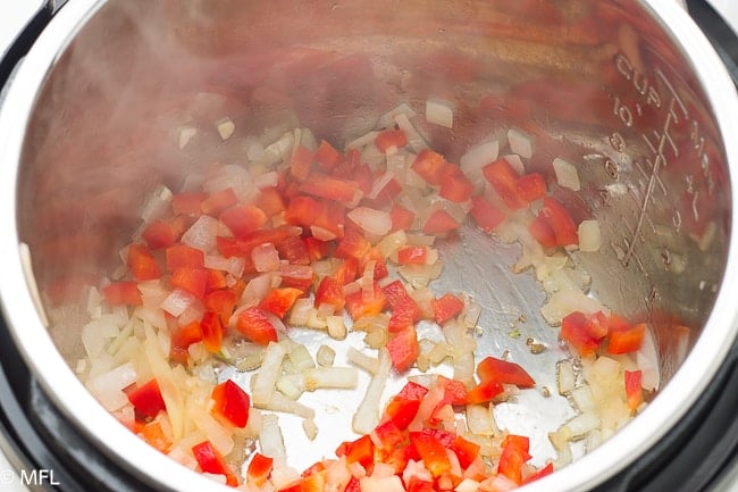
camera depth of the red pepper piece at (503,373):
48.5 cm
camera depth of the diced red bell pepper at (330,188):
51.9 cm
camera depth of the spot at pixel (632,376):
47.3 cm
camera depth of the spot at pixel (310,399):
48.5 cm
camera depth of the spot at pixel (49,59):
40.7 cm
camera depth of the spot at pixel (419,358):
49.5 cm
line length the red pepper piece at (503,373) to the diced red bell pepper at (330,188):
9.9 cm
